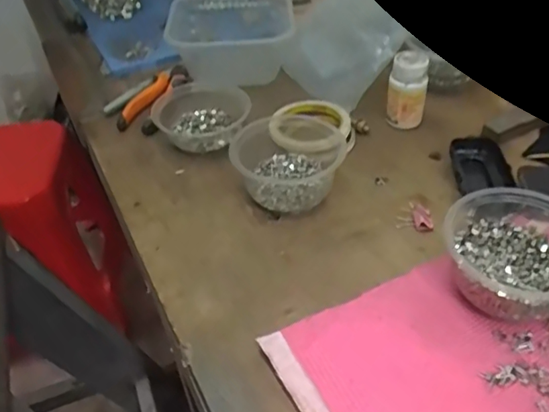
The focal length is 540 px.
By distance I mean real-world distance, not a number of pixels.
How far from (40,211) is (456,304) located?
77.6 centimetres

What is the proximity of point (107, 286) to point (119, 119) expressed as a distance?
62.9 cm

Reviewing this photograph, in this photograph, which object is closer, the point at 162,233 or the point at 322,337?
the point at 322,337

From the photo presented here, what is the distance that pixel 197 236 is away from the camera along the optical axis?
53.0 centimetres

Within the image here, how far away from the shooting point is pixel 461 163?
59.2 cm

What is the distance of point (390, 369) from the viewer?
0.41 metres

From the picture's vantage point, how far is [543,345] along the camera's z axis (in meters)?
0.41

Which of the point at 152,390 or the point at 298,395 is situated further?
the point at 152,390

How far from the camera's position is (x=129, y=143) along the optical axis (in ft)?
2.19

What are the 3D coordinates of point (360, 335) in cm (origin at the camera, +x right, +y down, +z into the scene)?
(6.8, 10.3, 42.8)

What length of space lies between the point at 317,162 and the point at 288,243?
10.7cm

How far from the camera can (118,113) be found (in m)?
0.70

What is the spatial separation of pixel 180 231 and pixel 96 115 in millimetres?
265

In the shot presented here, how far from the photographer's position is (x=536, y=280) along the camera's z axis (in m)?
0.44

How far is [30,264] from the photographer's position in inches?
29.08

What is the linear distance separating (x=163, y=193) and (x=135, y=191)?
0.100 feet

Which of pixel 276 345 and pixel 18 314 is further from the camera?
pixel 18 314

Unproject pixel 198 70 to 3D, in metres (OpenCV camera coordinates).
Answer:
(-0.104, -0.186, 0.733)

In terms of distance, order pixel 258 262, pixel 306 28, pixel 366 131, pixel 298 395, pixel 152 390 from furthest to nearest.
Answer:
pixel 152 390, pixel 306 28, pixel 366 131, pixel 258 262, pixel 298 395

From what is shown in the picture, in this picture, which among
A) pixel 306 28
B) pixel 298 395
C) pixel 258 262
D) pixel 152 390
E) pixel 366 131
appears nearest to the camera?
pixel 298 395

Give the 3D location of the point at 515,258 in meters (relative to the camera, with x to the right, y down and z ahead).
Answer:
(0.205, 0.044, 0.456)

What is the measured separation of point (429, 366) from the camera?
1.338 feet

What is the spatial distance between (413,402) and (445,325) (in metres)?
0.07
